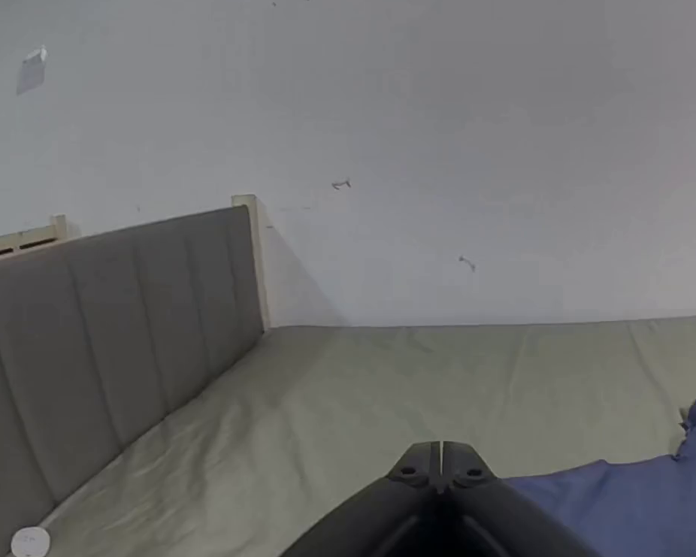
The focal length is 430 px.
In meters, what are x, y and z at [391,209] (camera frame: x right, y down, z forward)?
(0.112, -0.183, 1.119)

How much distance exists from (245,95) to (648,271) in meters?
1.24

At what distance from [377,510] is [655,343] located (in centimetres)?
102.4

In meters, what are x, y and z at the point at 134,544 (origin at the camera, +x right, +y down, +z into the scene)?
(-0.288, 0.329, 0.440)

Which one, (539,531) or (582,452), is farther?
(582,452)

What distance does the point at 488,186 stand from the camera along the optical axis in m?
1.03

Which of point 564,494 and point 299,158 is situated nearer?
point 564,494

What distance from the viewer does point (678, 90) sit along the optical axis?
2.687 feet

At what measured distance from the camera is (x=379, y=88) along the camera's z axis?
1049 millimetres

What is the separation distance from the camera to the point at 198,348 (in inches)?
35.57

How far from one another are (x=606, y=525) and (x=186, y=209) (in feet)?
4.27

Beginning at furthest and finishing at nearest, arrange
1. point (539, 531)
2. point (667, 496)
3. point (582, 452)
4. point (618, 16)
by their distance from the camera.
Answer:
1. point (618, 16)
2. point (582, 452)
3. point (667, 496)
4. point (539, 531)

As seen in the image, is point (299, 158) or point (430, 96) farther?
point (299, 158)

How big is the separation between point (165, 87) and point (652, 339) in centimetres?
155.5

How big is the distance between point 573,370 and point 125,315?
2.798 feet

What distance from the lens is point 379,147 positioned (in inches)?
42.80

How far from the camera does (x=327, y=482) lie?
1.814ft

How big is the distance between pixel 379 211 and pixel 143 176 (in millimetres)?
796

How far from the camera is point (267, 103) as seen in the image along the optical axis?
1.14 m

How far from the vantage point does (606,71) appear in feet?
2.86

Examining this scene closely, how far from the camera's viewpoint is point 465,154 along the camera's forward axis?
3.386 feet

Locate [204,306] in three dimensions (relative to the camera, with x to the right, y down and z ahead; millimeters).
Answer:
(-325, 62, 935)

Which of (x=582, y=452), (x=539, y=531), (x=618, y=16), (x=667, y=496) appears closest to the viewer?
(x=539, y=531)
